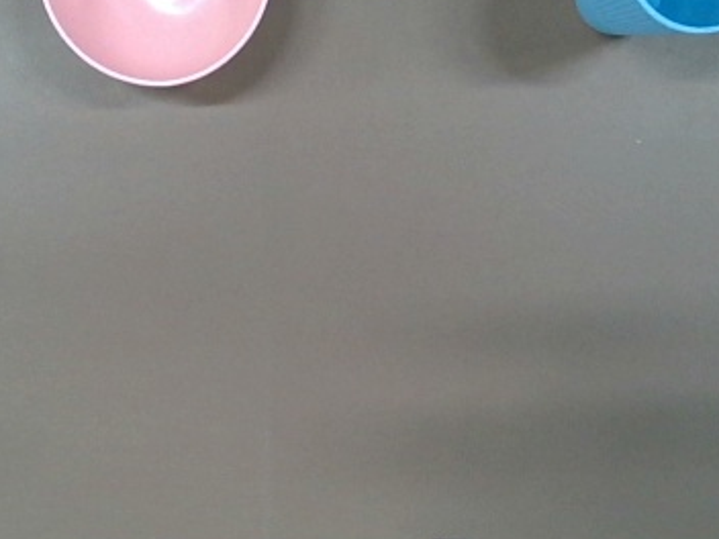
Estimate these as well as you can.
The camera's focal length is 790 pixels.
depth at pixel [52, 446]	526 millimetres
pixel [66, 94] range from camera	495 millimetres
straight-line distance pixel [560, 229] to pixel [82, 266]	317 millimetres
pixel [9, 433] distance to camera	522 millimetres
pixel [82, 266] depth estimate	511 millimetres
